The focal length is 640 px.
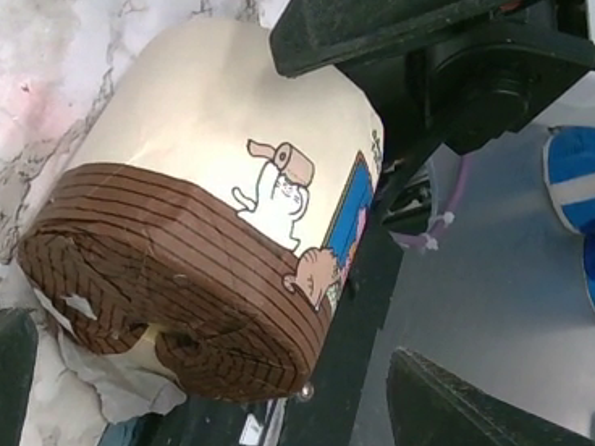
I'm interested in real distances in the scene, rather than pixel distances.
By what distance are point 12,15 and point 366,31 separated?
169 mm

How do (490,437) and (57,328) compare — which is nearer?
(490,437)

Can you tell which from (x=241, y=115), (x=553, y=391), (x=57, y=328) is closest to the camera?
(x=241, y=115)

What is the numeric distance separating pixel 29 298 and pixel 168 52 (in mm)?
111

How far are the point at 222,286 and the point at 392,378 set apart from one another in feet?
0.20

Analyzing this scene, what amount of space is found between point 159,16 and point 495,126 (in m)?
0.18

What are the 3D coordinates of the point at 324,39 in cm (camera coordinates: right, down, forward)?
(0.7, -5.2, 18.8)

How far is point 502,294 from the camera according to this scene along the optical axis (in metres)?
0.54

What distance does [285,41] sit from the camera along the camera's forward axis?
189 millimetres

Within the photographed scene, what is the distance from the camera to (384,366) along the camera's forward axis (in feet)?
1.32

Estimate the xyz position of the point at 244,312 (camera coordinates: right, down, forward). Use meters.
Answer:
(-0.016, 0.028, 0.192)

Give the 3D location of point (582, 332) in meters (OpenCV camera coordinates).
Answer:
(0.282, 0.110, 0.650)

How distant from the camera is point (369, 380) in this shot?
38.7 cm

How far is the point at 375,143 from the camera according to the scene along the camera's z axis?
258mm

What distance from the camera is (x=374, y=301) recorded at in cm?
41.0

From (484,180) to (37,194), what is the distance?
40.6 centimetres

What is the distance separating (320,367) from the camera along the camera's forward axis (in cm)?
35.7

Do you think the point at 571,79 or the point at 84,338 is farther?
the point at 571,79

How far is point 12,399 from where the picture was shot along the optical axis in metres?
0.12

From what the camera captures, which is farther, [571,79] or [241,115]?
[571,79]

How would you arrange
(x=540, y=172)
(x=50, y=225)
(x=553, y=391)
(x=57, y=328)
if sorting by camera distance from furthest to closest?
(x=540, y=172) → (x=553, y=391) → (x=57, y=328) → (x=50, y=225)

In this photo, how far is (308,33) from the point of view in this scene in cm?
18.7

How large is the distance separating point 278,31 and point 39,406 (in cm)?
16.6
